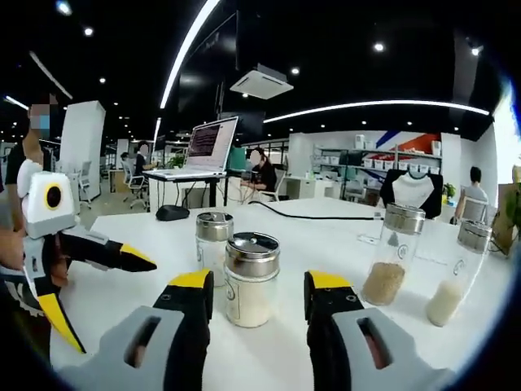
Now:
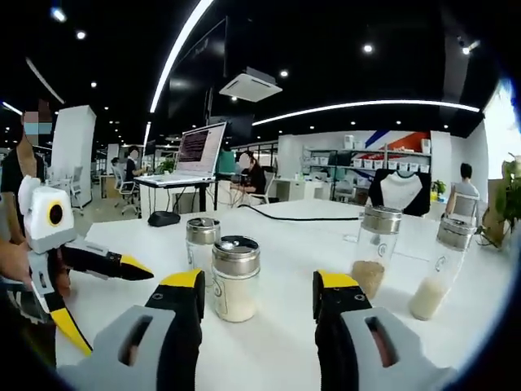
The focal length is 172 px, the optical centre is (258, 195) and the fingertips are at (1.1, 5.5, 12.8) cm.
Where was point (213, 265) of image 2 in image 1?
[226, 265]
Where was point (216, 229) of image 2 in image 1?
[228, 224]
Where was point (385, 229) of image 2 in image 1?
[409, 228]
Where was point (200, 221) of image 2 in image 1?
[211, 216]
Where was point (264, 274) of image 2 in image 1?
[282, 276]
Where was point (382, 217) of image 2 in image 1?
[406, 215]
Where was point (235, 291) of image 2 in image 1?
[250, 294]
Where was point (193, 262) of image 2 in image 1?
[202, 260]
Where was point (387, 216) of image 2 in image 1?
[411, 215]
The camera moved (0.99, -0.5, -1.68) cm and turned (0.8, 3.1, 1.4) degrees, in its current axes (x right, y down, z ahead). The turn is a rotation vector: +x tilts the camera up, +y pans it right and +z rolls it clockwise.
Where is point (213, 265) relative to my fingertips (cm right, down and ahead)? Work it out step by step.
Match in image 1: (226, 265)
Lens distortion: small
Corrected for the turn = (226, 265) rotated by (-0.8, -3.1, -1.4) degrees = (218, 270)
Disparity in x = 218 − 213 = 5 px, too small to triangulate
Estimated depth ≈ 14.2 cm
Right of the camera ≈ -4.1 cm
Down from the camera ≈ 6.4 cm
Offset = (right, down, depth) − fingertips = (-4.1, 6.4, 14.2) − (1.1, 5.5, 12.8) = (-5.2, 0.9, 1.4) cm
Between the fingers? no
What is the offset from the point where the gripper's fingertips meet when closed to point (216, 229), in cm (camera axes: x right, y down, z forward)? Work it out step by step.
Match in image 1: (228, 224)
Lens distortion: small
Corrected for the turn = (228, 224) rotated by (-0.8, -3.1, -1.4) degrees = (219, 228)
Disparity in x = 219 − 216 = 3 px, too small to triangulate
Estimated depth ≈ 20.1 cm
Right of the camera ≈ -5.2 cm
Down from the camera ≈ 4.1 cm
Offset = (right, down, depth) − fingertips = (-5.2, 4.1, 20.1) − (1.1, 5.5, 12.8) = (-6.3, -1.4, 7.3) cm
Between the fingers? no
